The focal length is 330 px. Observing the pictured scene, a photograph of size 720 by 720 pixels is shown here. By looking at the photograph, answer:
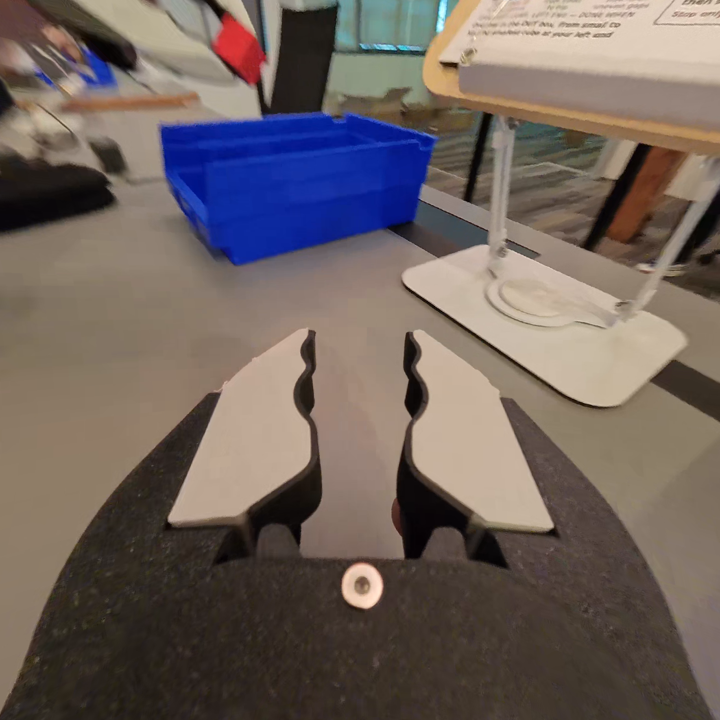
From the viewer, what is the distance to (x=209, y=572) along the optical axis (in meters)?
0.050

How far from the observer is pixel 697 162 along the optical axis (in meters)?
2.683

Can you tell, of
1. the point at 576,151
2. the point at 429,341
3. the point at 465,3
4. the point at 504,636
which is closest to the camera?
the point at 504,636

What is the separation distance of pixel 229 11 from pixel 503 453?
0.283 m

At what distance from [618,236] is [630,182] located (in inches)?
34.61

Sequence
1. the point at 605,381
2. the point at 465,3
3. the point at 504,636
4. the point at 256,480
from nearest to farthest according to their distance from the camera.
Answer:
1. the point at 504,636
2. the point at 256,480
3. the point at 605,381
4. the point at 465,3

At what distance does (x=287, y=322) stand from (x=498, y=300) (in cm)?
20.2

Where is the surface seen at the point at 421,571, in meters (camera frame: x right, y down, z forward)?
(0.009, 0.033, 0.051)

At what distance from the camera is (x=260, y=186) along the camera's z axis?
32.1 centimetres

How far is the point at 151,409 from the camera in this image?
22.2cm

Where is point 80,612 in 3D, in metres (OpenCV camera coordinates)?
(-0.042, 0.038, 0.049)

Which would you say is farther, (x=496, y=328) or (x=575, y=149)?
(x=575, y=149)

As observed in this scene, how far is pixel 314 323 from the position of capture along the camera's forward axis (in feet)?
0.974

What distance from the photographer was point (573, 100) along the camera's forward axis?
20.0 centimetres

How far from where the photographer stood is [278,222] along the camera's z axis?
1.174 feet

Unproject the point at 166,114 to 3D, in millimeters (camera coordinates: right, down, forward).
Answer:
(-742, -944, 1260)

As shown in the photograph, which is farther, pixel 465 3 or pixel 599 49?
pixel 465 3

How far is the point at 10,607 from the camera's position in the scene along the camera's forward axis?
0.144 meters

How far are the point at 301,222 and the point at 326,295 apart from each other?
10.8 cm

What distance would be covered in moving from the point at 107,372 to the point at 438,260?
1.106 ft

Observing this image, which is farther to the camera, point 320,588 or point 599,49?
point 599,49

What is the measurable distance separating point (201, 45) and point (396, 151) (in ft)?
0.768

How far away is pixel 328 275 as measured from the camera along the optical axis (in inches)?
14.08
